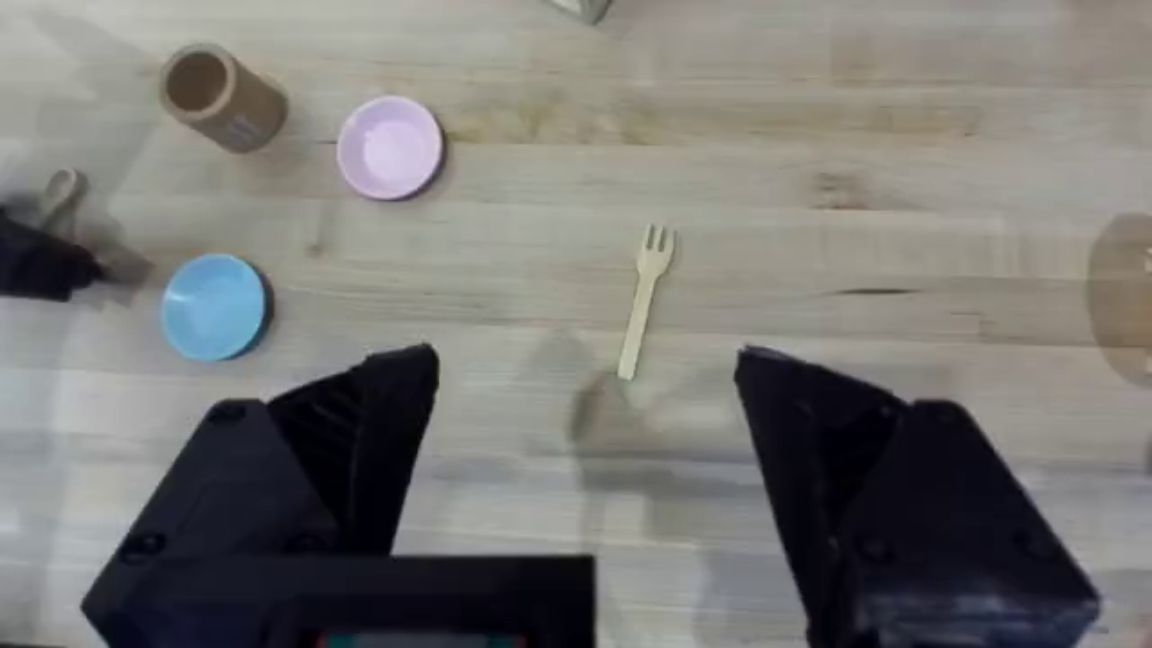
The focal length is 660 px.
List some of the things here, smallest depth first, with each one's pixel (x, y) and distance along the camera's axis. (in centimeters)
wooden fork: [656, 252]; 46.5 cm
brown bamboo cup: [204, 87]; 48.1 cm
blue bowl: [213, 308]; 48.7 cm
pink bowl: [389, 148]; 49.2 cm

